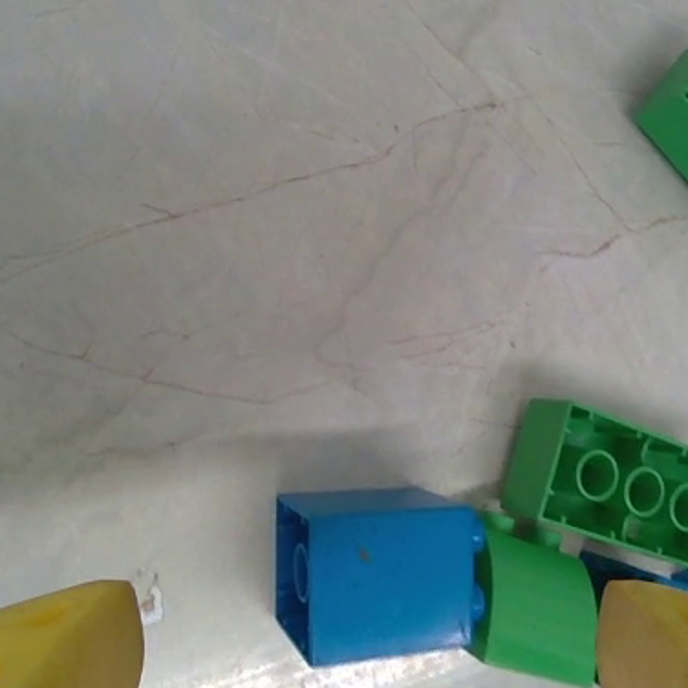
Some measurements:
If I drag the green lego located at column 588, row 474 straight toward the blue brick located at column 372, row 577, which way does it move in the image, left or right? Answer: Left
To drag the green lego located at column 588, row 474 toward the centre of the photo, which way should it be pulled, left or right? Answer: Left
